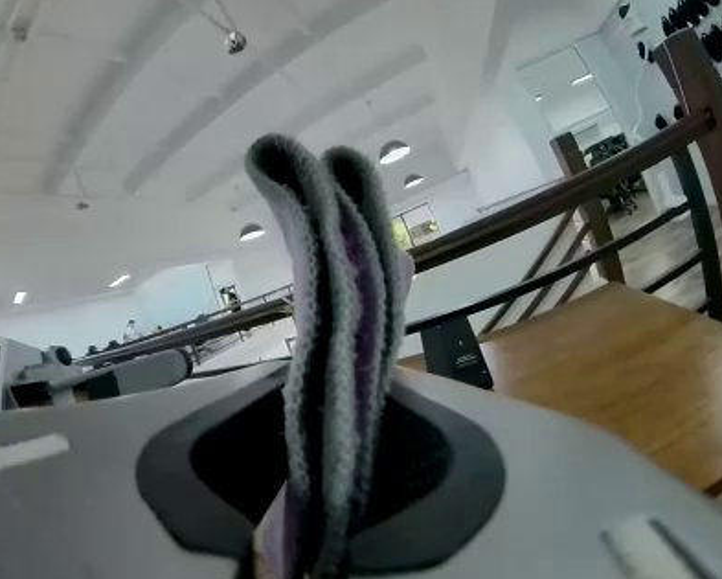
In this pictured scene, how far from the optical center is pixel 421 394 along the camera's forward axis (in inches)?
3.51

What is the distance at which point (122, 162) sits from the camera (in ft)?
11.266

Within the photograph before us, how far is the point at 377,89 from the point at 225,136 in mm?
2889

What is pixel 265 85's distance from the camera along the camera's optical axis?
3262 mm

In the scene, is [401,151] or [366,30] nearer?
[366,30]

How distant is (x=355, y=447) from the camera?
0.281 feet

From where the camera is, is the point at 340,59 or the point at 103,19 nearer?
the point at 103,19

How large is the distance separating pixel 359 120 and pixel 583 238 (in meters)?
4.488

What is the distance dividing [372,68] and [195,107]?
9.500ft

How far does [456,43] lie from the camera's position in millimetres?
2253

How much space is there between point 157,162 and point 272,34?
322.1 cm

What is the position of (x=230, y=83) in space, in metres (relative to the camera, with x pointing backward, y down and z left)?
(-2.969, -2.861, 1.830)

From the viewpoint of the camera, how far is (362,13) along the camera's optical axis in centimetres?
251.2

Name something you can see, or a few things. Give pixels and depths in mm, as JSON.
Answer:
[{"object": "cloth", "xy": [333, 261], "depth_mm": 80}, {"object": "phone", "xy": [452, 351], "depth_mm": 706}]

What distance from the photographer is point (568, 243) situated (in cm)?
207.9

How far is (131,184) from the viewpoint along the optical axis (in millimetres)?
4151

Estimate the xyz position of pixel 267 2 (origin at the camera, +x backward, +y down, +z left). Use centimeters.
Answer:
(-194.2, -311.8, 97.9)

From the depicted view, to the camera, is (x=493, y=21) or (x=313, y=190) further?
(x=493, y=21)
